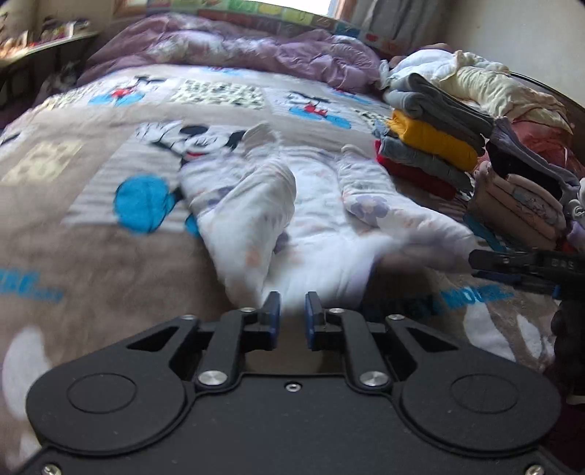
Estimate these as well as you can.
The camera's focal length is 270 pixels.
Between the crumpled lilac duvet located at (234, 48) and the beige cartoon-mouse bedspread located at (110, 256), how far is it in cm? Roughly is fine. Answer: 132 cm
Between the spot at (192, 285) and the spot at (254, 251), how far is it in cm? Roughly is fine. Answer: 7 cm
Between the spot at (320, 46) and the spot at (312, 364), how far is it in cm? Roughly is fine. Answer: 163 cm
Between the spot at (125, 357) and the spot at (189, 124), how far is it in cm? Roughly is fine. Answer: 54 cm
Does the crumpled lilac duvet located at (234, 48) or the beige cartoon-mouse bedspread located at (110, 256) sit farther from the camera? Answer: the crumpled lilac duvet
